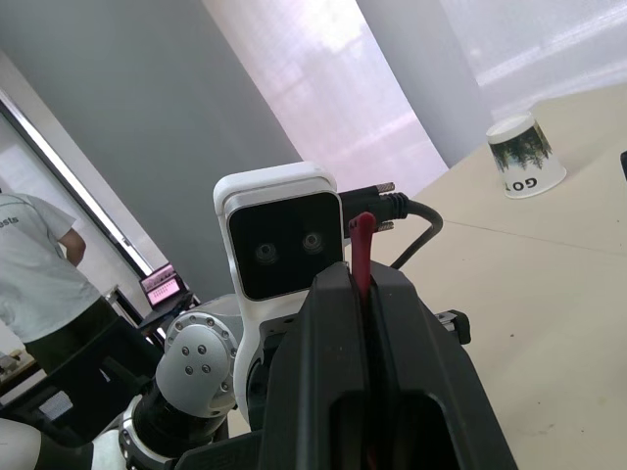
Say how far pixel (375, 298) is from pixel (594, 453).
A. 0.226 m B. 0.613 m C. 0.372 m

A.

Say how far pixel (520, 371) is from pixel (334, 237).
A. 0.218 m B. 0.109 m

A.

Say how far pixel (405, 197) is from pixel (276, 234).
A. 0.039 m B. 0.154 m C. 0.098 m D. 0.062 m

D.

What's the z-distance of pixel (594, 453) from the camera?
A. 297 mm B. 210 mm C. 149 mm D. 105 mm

B.

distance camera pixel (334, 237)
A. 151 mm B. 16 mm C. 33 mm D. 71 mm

A.

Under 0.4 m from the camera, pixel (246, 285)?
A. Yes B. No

A.

